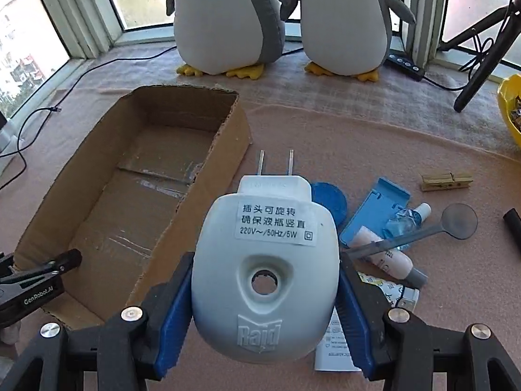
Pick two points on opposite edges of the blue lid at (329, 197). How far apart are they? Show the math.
Actual size ≈ 4.2 cm
Edge pixels: (315, 182), (346, 216)
Apparent size = sqrt((346 - 315)^2 + (216 - 182)^2) = 46 px
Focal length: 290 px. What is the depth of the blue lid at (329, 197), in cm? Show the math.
Depth = focal length * actual size / apparent size = 290 * 4.2 / 46 = 26.5 cm
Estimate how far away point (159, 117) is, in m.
0.357
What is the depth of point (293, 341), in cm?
8.2
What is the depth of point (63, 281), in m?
0.248
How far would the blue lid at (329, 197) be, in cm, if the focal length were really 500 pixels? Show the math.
Depth = focal length * actual size / apparent size = 500 * 4.2 / 46 = 45.7 cm
